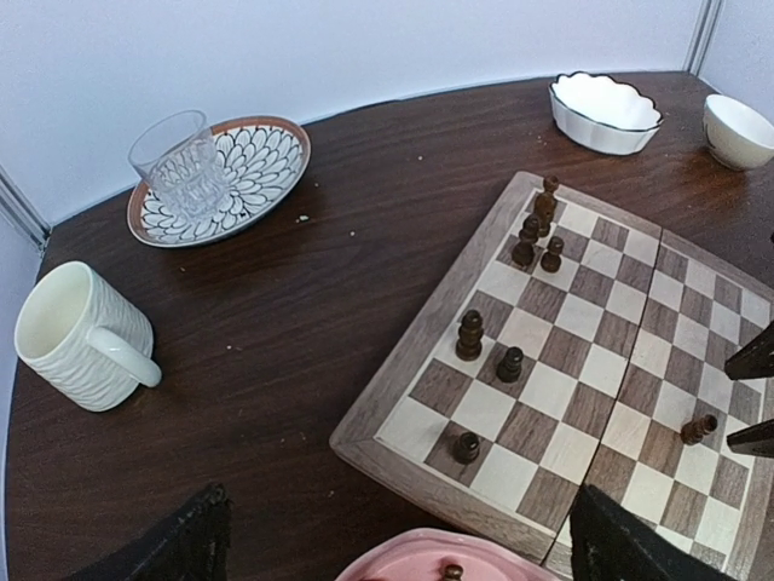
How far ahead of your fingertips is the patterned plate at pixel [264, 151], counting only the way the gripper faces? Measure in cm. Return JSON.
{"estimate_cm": 39.1}

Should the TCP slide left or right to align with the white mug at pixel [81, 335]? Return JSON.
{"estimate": "left"}

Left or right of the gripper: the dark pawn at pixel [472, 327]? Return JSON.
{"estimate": "right"}

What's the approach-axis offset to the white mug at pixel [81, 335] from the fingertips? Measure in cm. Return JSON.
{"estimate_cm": 13.0}

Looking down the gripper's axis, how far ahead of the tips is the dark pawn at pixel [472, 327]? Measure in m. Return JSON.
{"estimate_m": 0.138}

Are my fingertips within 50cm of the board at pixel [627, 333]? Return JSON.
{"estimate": true}

